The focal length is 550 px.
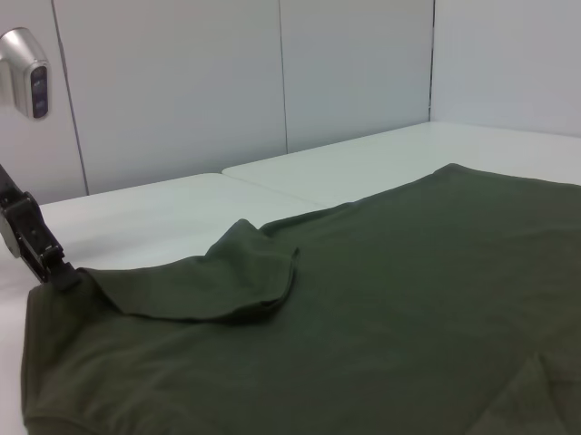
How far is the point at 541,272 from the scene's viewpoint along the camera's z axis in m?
0.51

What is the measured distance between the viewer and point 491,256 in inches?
21.67

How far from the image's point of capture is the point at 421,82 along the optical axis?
1.27m

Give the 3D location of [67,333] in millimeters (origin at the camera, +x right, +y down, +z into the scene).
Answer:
(-182, 91, 443)

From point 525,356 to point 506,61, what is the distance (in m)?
0.89

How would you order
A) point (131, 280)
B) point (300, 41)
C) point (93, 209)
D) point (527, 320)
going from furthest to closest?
point (300, 41) > point (93, 209) > point (131, 280) > point (527, 320)

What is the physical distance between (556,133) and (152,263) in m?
0.85

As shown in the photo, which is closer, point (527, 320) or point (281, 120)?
point (527, 320)

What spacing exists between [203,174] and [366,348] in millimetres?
624

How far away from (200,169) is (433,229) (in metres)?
0.52

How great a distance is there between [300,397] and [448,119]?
1.04 m

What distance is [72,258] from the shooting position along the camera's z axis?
61.5 centimetres

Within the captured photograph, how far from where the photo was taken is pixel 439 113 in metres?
1.29

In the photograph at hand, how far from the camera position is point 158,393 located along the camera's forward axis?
0.36m

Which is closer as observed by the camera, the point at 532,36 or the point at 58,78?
the point at 58,78

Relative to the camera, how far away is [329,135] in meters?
1.17

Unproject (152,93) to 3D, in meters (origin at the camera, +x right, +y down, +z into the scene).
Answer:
(-0.241, -0.212, 0.931)

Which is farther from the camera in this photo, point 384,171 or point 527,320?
point 384,171

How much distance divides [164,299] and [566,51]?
89.8 cm

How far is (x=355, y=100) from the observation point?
3.873 feet

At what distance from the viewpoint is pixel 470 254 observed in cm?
55.8

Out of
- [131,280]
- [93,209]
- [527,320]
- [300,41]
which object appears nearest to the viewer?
[527,320]

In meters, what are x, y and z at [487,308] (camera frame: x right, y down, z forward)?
(0.156, 0.073, 0.452)
